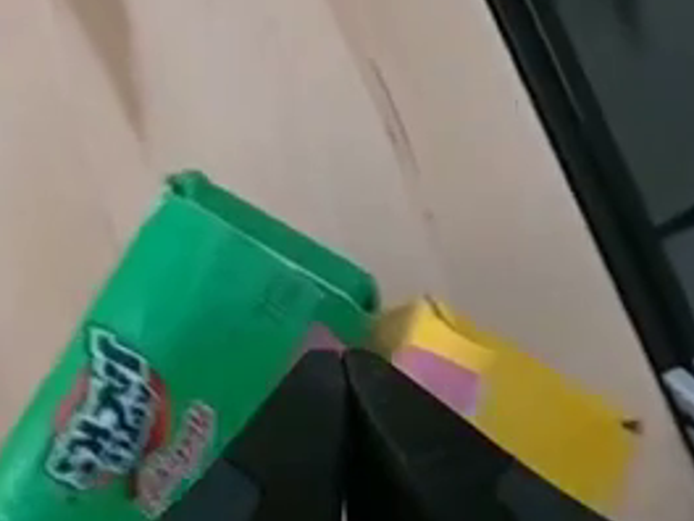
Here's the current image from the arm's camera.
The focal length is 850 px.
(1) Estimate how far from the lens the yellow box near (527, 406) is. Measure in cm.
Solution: 14.4 centimeters
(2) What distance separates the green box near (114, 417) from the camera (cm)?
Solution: 12.2 centimeters
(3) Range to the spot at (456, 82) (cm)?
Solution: 29.3 centimeters
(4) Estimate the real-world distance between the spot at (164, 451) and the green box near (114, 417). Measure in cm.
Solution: 0.9 centimeters
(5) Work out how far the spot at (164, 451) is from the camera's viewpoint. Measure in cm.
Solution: 12.3 centimeters
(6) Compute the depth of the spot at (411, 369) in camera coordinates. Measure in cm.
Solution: 13.5 centimeters
